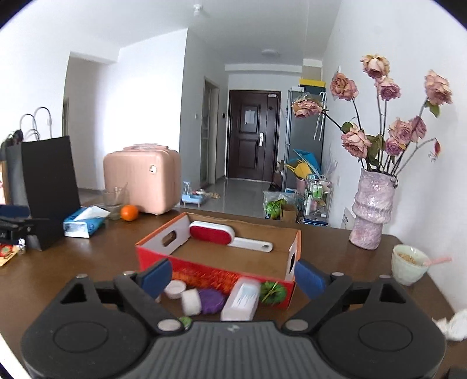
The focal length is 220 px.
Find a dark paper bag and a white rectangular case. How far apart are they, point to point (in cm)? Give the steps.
Dark paper bag: pixel (50, 181), depth ≈ 48.4 cm
White rectangular case: pixel (241, 299), depth ≈ 30.4 cm
Difference in the image plane ≈ 62.2 cm
Depth difference = 48.4 - 30.4 = 18.0 cm
Distance = √(difference in the image plane² + depth difference²) = √(62.2² + 18.0²) = 64.8 cm
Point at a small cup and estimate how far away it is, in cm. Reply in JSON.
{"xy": [407, 264], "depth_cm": 37.5}
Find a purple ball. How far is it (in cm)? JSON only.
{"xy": [212, 300], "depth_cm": 35.3}
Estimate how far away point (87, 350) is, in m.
0.037
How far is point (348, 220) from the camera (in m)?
1.384
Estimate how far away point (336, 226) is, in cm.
171.0
